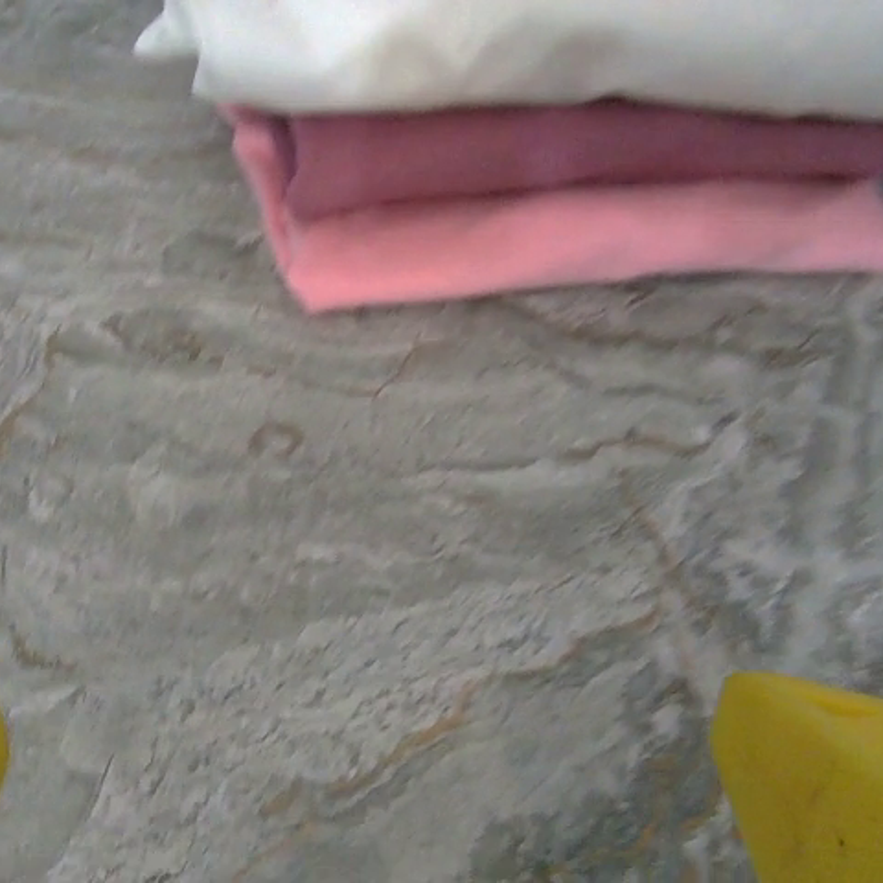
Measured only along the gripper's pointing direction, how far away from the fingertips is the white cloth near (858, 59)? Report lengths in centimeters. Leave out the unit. 16.0
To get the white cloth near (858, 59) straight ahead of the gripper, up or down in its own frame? up
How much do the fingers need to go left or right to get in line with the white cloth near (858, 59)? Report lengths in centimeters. right: 14.4
